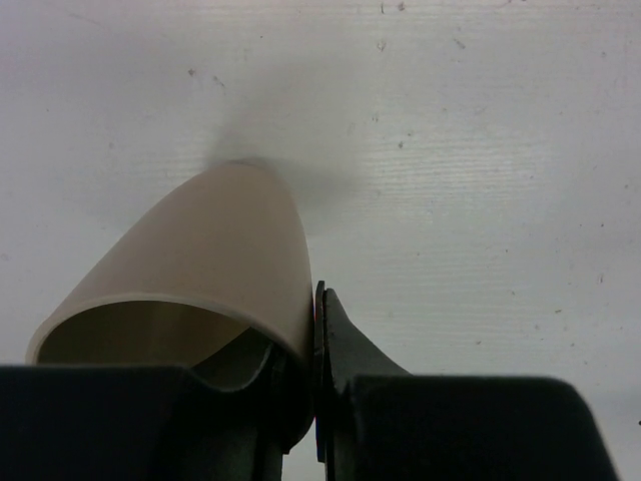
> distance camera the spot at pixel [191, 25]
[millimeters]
about 165 millimeters
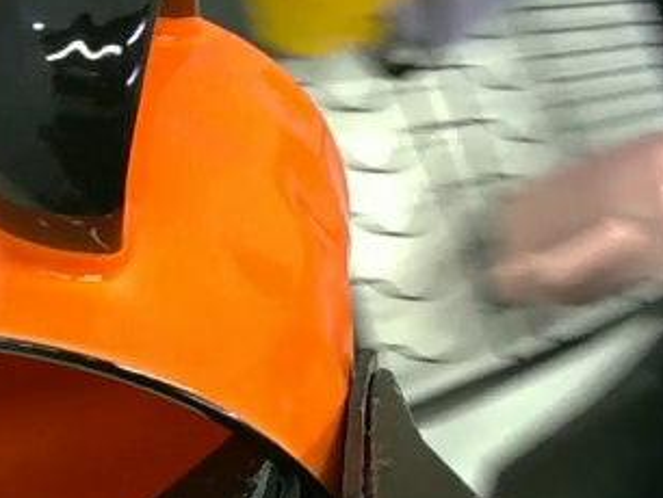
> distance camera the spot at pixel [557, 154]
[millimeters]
about 558 millimeters
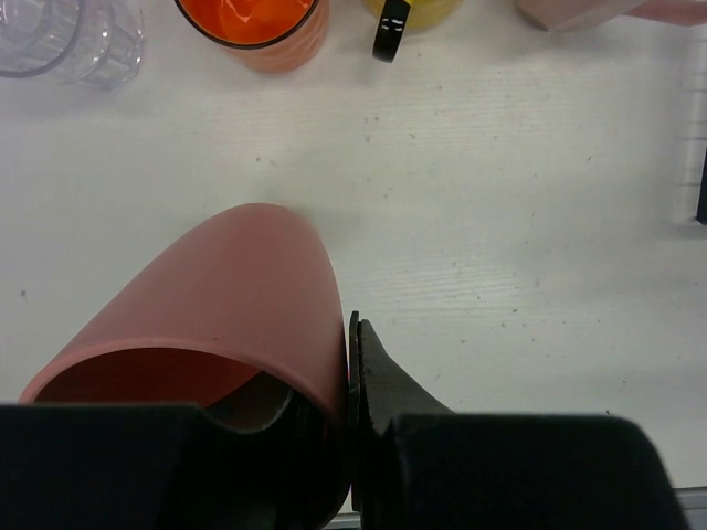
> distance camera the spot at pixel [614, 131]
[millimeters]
about 332 millimeters
